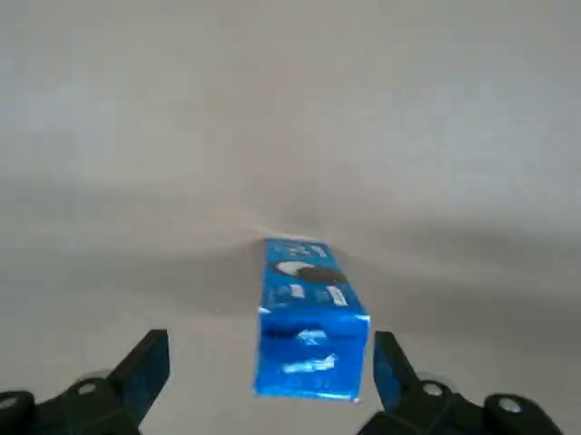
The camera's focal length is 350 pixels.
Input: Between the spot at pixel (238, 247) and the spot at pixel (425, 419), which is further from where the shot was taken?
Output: spot at pixel (238, 247)
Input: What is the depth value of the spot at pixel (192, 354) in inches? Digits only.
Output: 15
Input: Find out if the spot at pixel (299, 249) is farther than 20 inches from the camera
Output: no
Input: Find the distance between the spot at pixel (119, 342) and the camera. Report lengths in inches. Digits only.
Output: 15
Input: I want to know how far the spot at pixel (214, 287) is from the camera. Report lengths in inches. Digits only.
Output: 15
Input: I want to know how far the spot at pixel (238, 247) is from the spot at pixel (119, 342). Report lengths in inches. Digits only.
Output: 7
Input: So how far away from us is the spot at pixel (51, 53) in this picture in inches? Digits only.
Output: 13
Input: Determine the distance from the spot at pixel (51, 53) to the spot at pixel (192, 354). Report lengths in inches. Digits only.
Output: 13
